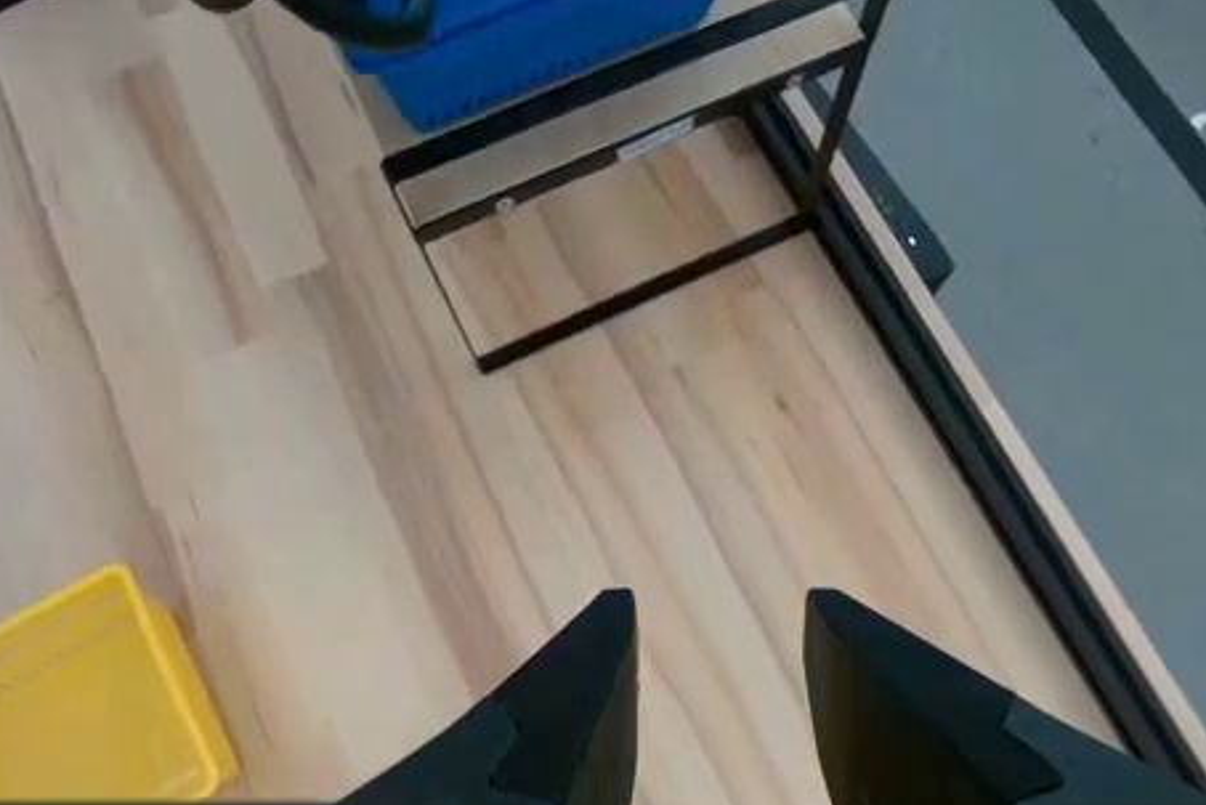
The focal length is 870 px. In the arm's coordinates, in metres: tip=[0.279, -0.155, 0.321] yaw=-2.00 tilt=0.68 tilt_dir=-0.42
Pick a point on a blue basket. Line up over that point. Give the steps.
Blue basket: pixel (516, 38)
Spot straight below the gripper: (674, 721)
Error right in the image ≈ -0.059 m
Error up in the image ≈ 0.226 m
Image right, in the arm's axes = (cos(yaw), sin(yaw)) = (cos(-2.00), sin(-2.00)) = (-0.416, -0.909)
Image up, in the arm's axes = (-sin(yaw), cos(yaw)) = (0.909, -0.416)
Move = error right * image right + error up * image up = -0.059 * (-0.416, -0.909) + 0.226 * (0.909, -0.416) = (0.230, -0.040) m
Goal = tip + move = (0.279, -0.155) + (0.230, -0.040) = (0.509, -0.195) m
Distance to move = sqrt(0.230^2 + (-0.040)^2) = 0.233 m
Lined up before the move (within 0.02 m)? 0.233 >= 0.02, so no
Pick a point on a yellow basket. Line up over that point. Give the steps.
Yellow basket: pixel (57, 710)
Spot straight below the gripper: (674, 721)
Error right in the image ≈ -0.303 m
Error up in the image ≈ 0.002 m
Image right, in the arm's axes = (cos(yaw), sin(yaw)) = (cos(-2.00), sin(-2.00)) = (-0.416, -0.909)
Image up, in the arm's axes = (-sin(yaw), cos(yaw)) = (0.909, -0.416)
Move = error right * image right + error up * image up = -0.303 * (-0.416, -0.909) + 0.002 * (0.909, -0.416) = (0.128, 0.275) m
Goal = tip + move = (0.279, -0.155) + (0.128, 0.275) = (0.407, 0.120) m
Distance to move = sqrt(0.128^2 + 0.275^2) = 0.303 m
Lined up before the move (within 0.02 m)? 0.303 >= 0.02, so no
